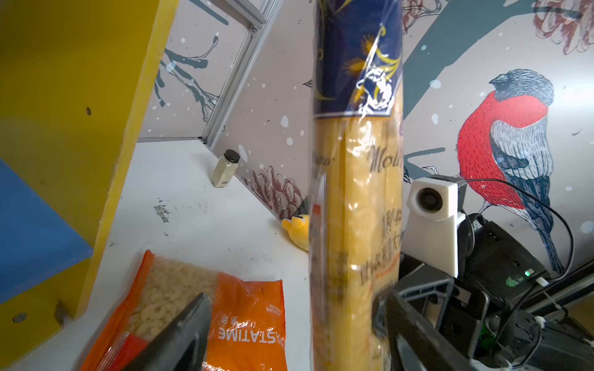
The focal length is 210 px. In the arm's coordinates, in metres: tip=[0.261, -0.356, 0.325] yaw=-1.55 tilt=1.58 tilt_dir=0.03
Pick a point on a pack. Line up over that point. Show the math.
Pack: pixel (356, 192)
Going straight down, the gripper lands: below the image
Offset right in the image ~ -0.001 m
Offset up in the image ~ 0.016 m
Image right, in the arm's axes = (cos(yaw), sin(yaw)) = (cos(-1.55), sin(-1.55)) = (0.021, -1.000)
Image up, in the arm's axes = (-sin(yaw), cos(yaw)) = (1.000, 0.021)
Move = offset right * image right + offset up * image up = -0.001 * (0.021, -1.000) + 0.016 * (1.000, 0.021) = (0.016, 0.001) m
Goal = tip + move = (0.261, -0.356) + (0.016, 0.001) = (0.277, -0.355) m
Distance to move = sqrt(0.016**2 + 0.001**2) = 0.016 m
Lined up before moving (within 0.02 m)? 0.016 < 0.02, so yes
